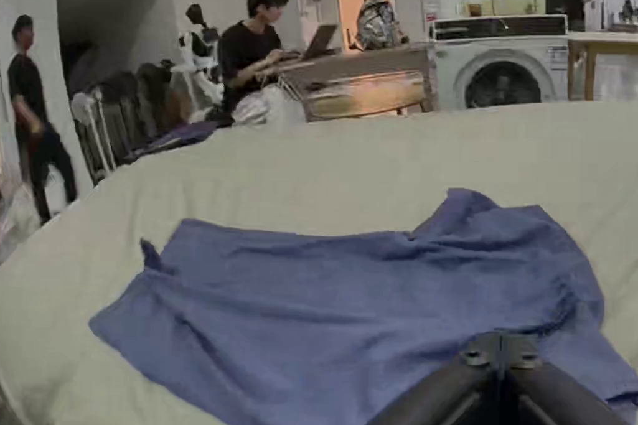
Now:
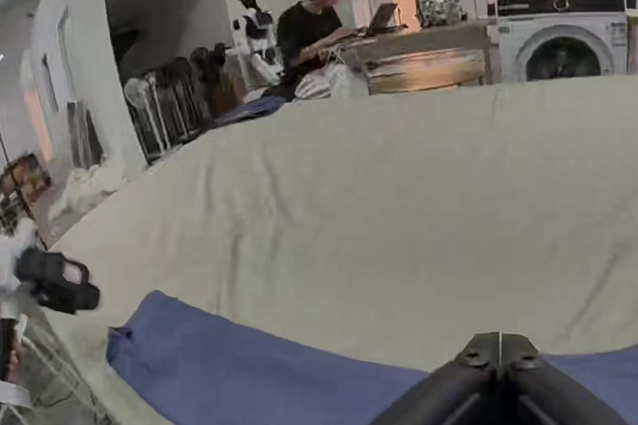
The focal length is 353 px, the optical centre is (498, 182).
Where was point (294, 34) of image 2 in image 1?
[233, 54]
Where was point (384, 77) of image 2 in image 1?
[330, 99]
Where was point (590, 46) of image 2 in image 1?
[529, 70]
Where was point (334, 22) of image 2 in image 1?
[274, 42]
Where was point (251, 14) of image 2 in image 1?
[197, 30]
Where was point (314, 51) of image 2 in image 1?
[250, 74]
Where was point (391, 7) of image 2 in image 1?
[330, 28]
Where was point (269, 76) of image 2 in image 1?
[214, 96]
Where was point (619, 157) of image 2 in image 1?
[544, 198]
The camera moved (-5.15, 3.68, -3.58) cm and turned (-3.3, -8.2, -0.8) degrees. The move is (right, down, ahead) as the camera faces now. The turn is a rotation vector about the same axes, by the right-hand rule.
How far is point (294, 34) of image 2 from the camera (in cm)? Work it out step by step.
In image 1: (233, 54)
Lens distortion: too large to triangulate
Depth ≈ 172.3 cm
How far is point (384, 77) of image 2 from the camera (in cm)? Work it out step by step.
In image 1: (330, 99)
Lens distortion: too large to triangulate
Depth ≈ 196.6 cm
